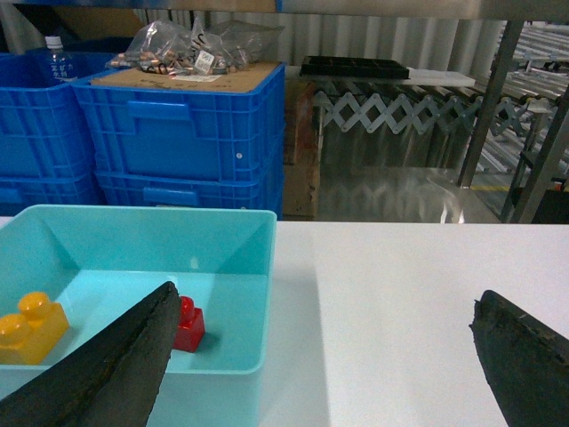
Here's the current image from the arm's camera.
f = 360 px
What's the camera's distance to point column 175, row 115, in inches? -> 22.7
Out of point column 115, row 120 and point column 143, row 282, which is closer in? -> point column 143, row 282
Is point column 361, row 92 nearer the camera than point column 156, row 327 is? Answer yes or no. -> No.
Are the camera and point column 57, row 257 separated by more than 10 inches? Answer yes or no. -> Yes.
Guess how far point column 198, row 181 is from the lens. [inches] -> 25.5
